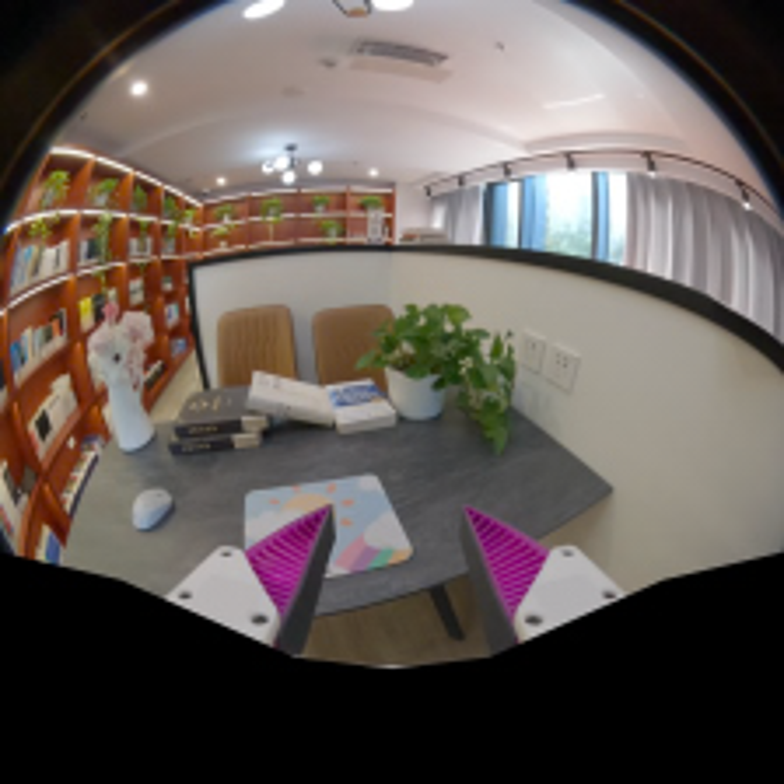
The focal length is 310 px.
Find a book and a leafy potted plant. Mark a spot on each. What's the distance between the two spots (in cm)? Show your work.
Book: pixel (215, 411), depth ≈ 63.6 cm
Leafy potted plant: pixel (421, 351), depth ≈ 62.3 cm
Offset across the image ≈ 49.6 cm
Depth offset = 63.6 − 62.3 = 1.3 cm
Distance = √(offset across the image² + depth offset²) = √(49.6² + 1.3²) = 49.6 cm
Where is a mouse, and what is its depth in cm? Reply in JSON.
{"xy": [152, 509], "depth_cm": 38.6}
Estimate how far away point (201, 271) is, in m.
1.297
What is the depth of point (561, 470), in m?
0.578
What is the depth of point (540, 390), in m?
0.724
